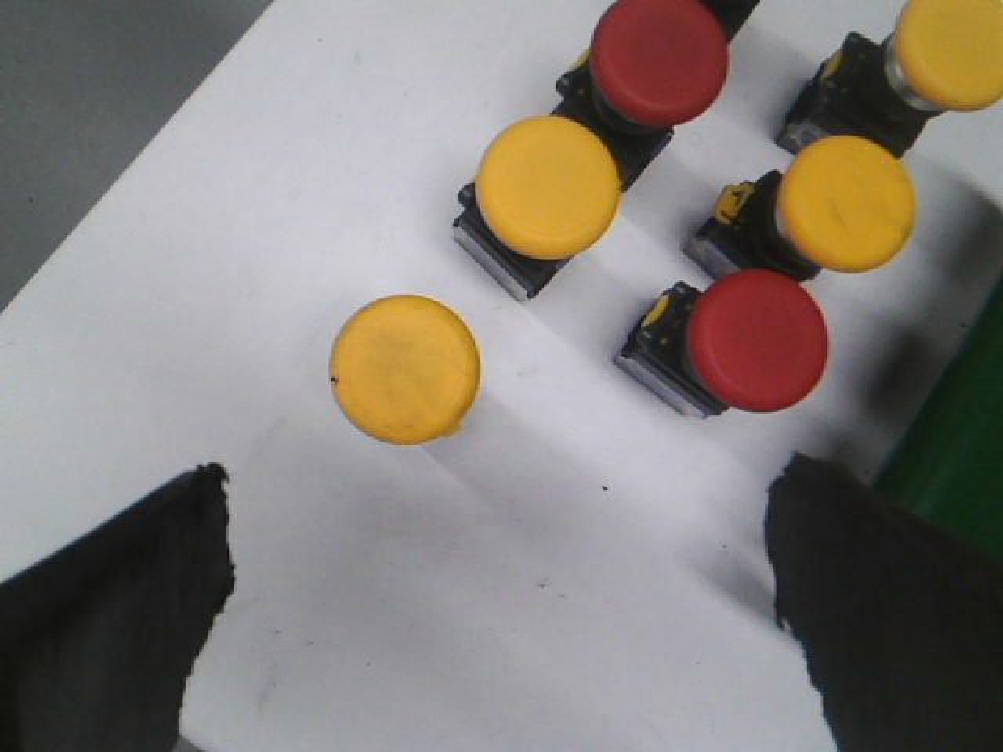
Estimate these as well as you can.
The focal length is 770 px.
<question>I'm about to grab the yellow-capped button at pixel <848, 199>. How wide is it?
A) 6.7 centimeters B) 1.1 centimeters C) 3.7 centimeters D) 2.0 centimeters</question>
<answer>C) 3.7 centimeters</answer>
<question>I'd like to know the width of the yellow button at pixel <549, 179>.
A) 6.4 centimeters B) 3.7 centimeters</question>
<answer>B) 3.7 centimeters</answer>
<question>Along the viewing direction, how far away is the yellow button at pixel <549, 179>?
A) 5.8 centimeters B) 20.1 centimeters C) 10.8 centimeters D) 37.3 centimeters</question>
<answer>B) 20.1 centimeters</answer>
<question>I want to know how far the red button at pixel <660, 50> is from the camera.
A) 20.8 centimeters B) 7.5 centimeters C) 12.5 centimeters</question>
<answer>A) 20.8 centimeters</answer>
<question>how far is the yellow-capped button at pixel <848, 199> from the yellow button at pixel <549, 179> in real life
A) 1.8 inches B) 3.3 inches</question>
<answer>B) 3.3 inches</answer>
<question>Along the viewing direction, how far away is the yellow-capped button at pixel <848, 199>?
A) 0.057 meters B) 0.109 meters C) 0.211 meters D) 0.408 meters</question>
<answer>C) 0.211 meters</answer>
